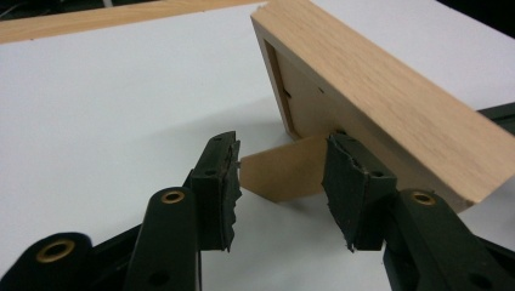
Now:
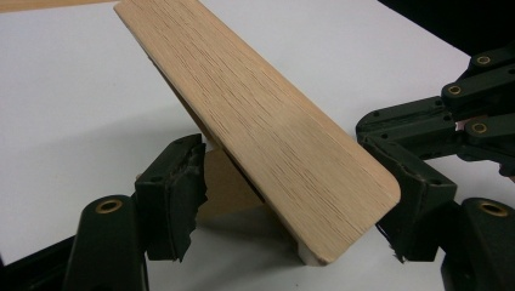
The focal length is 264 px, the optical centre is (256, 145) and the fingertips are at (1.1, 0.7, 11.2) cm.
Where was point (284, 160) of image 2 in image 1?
[424, 128]
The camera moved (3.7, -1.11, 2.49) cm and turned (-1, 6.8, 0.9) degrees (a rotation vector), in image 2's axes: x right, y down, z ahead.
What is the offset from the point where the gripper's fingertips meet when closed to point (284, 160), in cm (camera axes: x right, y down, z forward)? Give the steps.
In image 1: (424, 128)
Lens distortion: small
With the camera's turn undone = (424, 128) rotated by (1, -6.8, -0.9) degrees = (383, 122)
Shift in x = 383 - 284 = 99 px
Pixels from centre = 383 - 256 = 127 px
Depth = (focal length * move right - pixels from centre * move ahead) / shift = (264 * 3.7 - 127 * 2.49) / 99 = (976.8 - 316.23) / 99 = 660.57 / 99 = 6.7 cm
Right of the camera = (x - centre x) * depth / focal length = (284 - 256) * 6.7 / 264 = 0.7 cm
Down from the camera = (y - centre y) * depth / focal length = (160 - 145) * 6.7 / 264 = 0.4 cm
From the fingertips = (right, down, depth) - fingertips = (0.7, 0.4, 6.7) - (1.1, 0.7, 11.2) = (-0.4, -0.3, -4.5) cm
Would closing now pinch that exact spot? maybe
